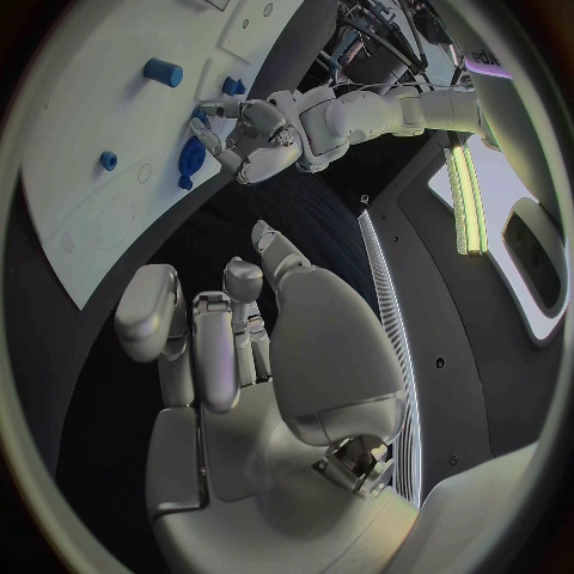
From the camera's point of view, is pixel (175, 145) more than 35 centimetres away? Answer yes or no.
No
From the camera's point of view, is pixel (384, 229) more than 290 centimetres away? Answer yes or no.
No
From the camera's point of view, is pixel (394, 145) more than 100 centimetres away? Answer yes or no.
Yes
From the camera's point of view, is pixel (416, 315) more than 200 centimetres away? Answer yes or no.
No
